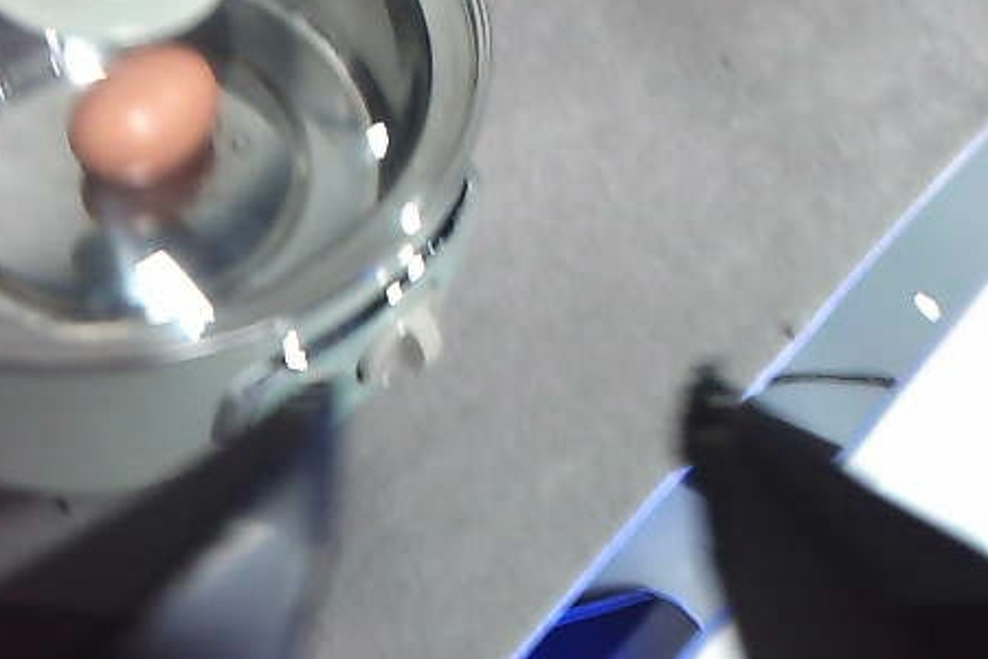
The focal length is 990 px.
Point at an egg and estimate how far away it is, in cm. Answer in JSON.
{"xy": [141, 124], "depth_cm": 36.5}
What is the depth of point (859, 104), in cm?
57.4
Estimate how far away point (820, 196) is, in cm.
53.3
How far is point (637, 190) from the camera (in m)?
0.505
